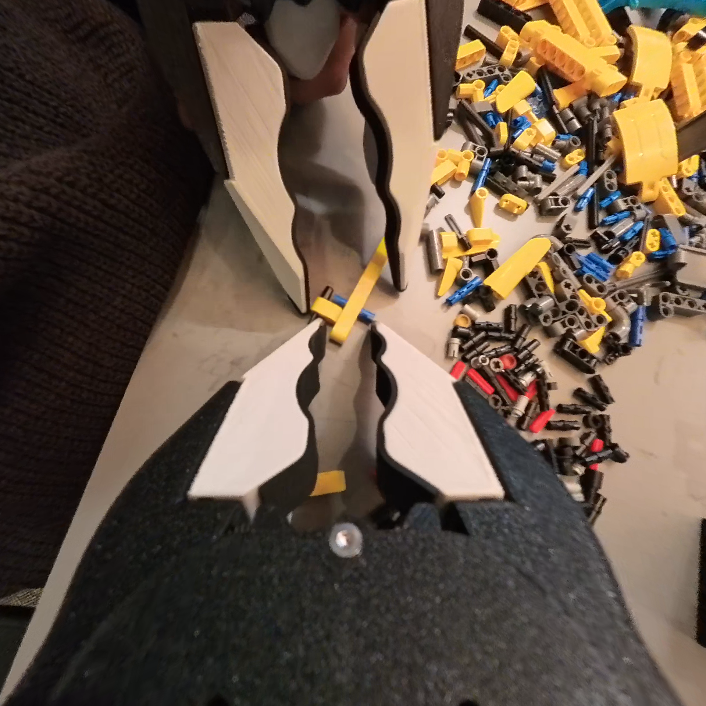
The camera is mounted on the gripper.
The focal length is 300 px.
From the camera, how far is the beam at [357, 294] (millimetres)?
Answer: 154 millimeters
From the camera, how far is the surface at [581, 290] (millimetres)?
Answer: 168 millimeters
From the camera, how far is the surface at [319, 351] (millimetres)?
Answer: 124 millimeters
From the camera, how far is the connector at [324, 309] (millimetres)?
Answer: 150 millimeters
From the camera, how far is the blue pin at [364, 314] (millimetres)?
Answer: 155 millimeters
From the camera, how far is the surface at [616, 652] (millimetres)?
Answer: 43 millimeters
